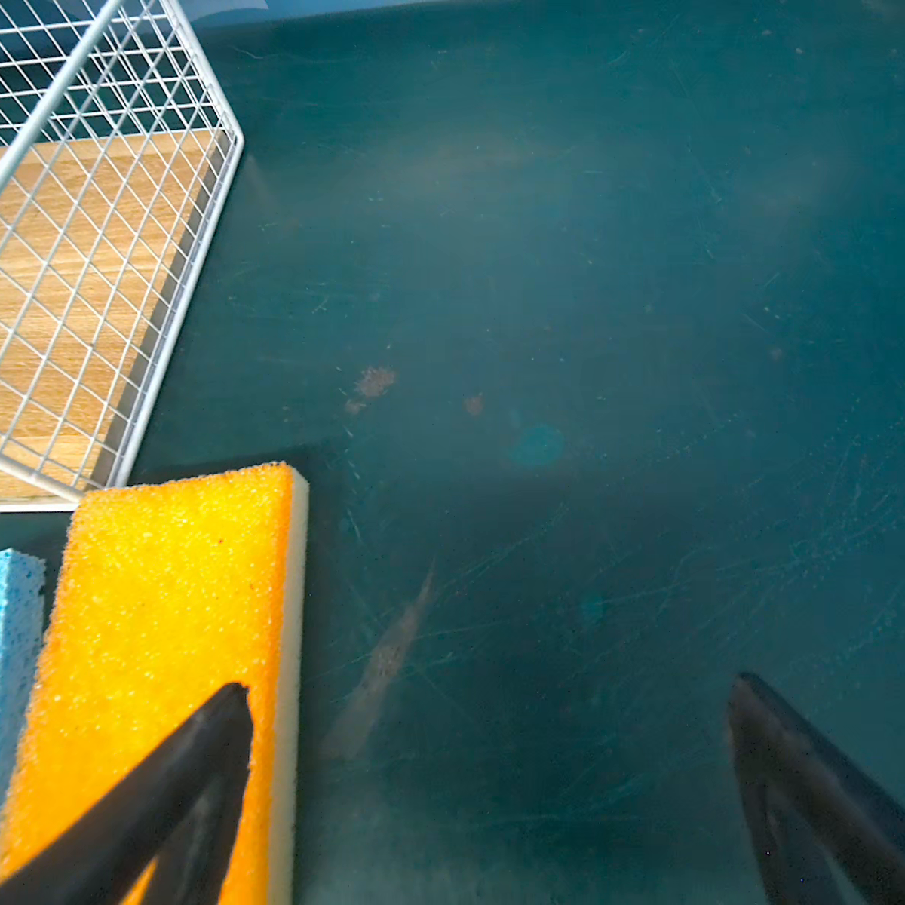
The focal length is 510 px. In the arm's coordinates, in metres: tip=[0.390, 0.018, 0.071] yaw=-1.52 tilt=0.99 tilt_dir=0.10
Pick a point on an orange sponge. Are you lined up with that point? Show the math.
Orange sponge: at (166, 627)
Spot straight below the gripper: (492, 729)
Offset right in the picture ~ -0.098 m
Offset up in the picture ~ 0.025 m
Picture right, in the arm's axes = (cos(yaw), sin(yaw)) = (cos(-1.52), sin(-1.52)) = (0.051, -0.999)
Picture up, in the arm's axes = (-sin(yaw), cos(yaw)) = (0.999, 0.051)
Move = offset right * picture right + offset up * picture up = -0.098 * (0.051, -0.999) + 0.025 * (0.999, 0.051) = (0.020, 0.099) m
Target = tip + move = (0.390, 0.018) + (0.020, 0.099) = (0.410, 0.117) m
Distance to move = sqrt(0.020**2 + 0.099**2) = 0.101 m
Lined up (within 0.02 m)? 0.101 >= 0.02, so no
